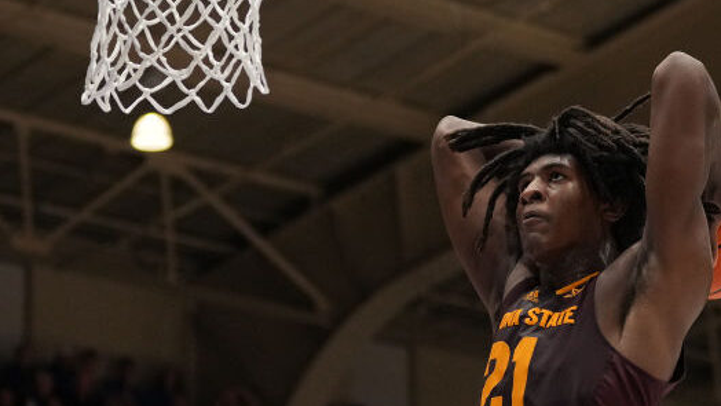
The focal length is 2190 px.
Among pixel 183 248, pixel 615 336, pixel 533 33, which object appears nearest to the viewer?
pixel 615 336

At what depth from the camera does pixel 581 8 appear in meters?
18.5

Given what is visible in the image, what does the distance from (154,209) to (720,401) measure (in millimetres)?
7060

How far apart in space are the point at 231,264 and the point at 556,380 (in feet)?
57.0

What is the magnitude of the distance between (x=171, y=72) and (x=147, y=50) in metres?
8.14

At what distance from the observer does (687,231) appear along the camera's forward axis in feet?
15.4

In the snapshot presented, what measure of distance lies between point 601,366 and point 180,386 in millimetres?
16621

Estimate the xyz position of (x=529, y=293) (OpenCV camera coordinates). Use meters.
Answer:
(0.40, 0.21, 5.15)

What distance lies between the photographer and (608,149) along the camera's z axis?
16.6ft

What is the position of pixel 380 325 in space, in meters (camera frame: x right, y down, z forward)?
(0.19, 1.17, 20.96)

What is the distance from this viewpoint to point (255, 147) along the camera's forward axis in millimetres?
20364

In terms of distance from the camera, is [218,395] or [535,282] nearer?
[535,282]

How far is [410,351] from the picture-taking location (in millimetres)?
24223

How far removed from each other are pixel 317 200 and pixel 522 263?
52.4 ft

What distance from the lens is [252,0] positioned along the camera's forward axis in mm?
7332

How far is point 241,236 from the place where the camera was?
22119mm

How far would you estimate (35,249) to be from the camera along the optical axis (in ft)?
64.8

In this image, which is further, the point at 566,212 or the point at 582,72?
the point at 582,72

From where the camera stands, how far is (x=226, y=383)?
72.6 ft

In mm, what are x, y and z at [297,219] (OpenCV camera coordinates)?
(-610, 161, 21321)

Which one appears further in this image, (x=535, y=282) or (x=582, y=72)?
(x=582, y=72)

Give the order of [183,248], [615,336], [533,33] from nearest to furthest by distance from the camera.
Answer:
[615,336] → [533,33] → [183,248]

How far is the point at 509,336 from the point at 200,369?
57.1ft
